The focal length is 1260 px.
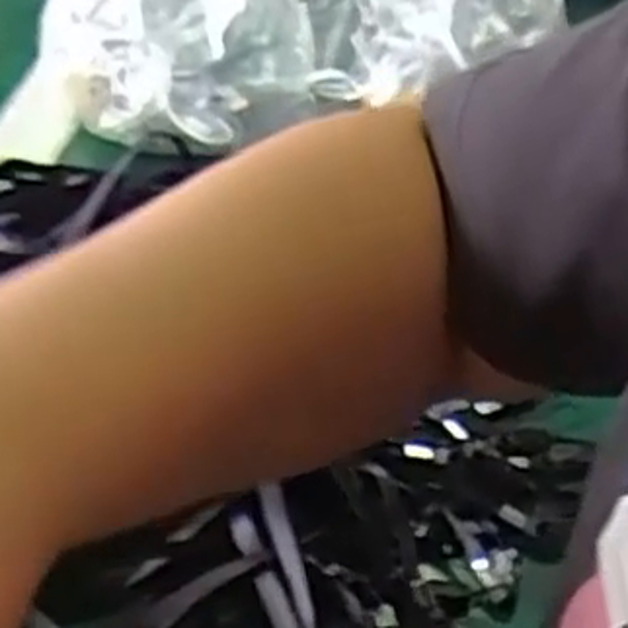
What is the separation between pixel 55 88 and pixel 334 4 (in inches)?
7.72

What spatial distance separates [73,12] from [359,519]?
1.145ft

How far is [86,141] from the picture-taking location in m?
0.652

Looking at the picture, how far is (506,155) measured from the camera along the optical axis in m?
0.322

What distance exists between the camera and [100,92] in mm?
656

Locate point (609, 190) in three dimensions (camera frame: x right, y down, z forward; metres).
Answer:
(0.069, -0.029, 0.294)

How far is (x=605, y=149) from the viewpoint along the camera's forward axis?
29.5 centimetres

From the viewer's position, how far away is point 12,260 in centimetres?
56.7

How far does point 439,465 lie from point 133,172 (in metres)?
0.216

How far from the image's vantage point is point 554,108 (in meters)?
0.310

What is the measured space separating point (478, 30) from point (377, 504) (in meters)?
0.306

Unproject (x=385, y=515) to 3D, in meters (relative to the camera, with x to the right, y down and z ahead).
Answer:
(0.027, 0.077, 0.477)

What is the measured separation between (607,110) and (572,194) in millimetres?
21

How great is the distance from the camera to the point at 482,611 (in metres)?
0.457

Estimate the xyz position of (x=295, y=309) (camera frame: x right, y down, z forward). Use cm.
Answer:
(-0.4, -0.1, 30.6)

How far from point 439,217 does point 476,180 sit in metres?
0.014

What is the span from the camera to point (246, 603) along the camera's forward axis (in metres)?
0.435

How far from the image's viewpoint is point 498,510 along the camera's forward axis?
1.593 feet
